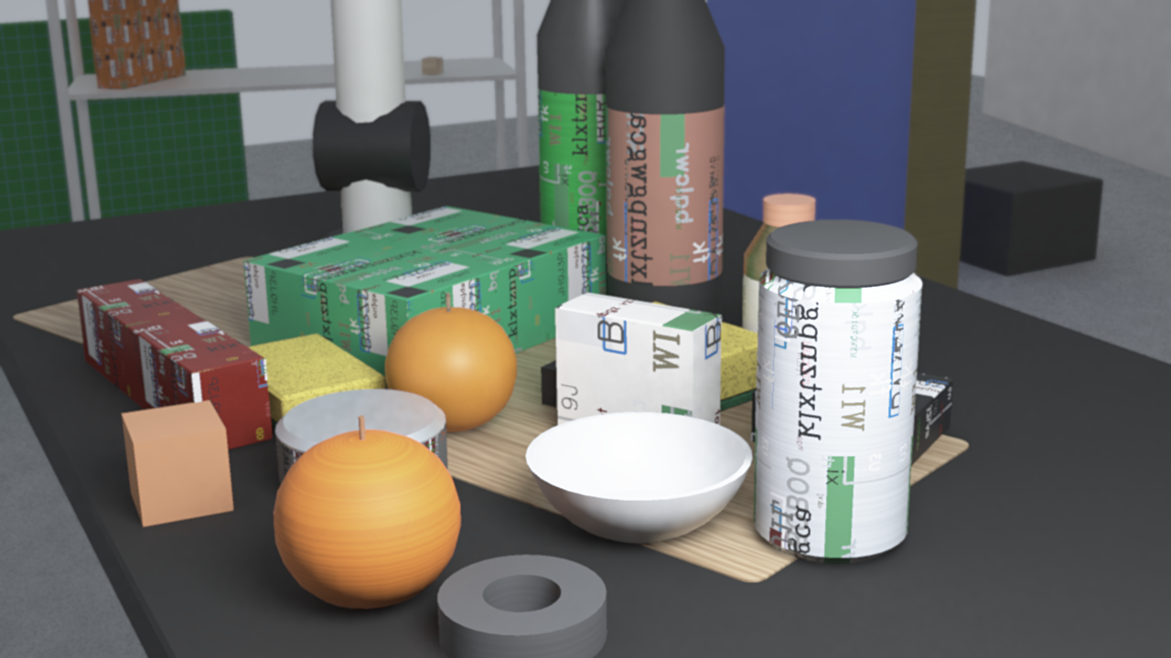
Depth check: is the cube at (177, 462) in front of the spot at (1062, 85) from the camera's point of view? (Y/N)
=> Y.
Could you check which is nearer to the camera, the box at (416, 276) or the spot at (633, 313)?
=> spot at (633, 313)
Could you estimate how far the spot at (274, 148) is from the camera in cm?
=> 527.9
From the camera's point of view, is the spot at (585, 510) or the spot at (213, 334) farther away?
=> spot at (213, 334)
Estimate depth: the spot at (378, 408). [cm]
=> 75.2
